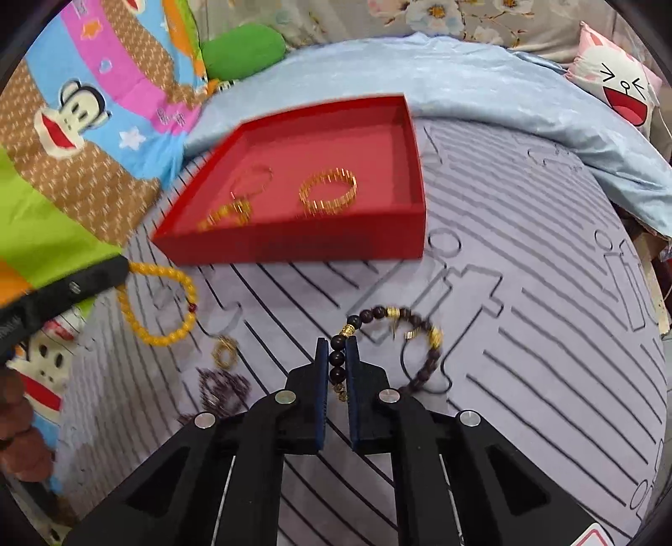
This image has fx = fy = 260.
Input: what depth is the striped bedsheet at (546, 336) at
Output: around 5 in
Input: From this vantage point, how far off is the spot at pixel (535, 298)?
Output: around 6 in
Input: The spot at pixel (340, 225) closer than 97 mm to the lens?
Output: nope
